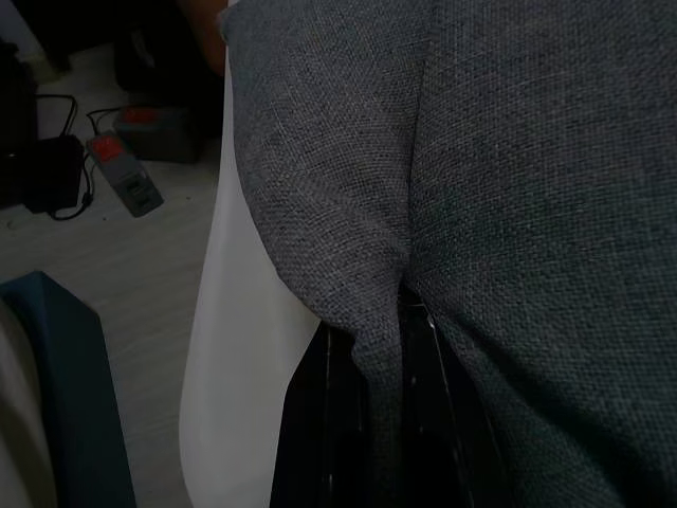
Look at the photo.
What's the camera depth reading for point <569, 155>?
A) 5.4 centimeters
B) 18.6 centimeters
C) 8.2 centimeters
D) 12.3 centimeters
C)
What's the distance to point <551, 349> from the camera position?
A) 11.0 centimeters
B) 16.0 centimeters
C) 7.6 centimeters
C)
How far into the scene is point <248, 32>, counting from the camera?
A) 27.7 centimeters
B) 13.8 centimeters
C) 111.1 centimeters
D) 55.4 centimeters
B)
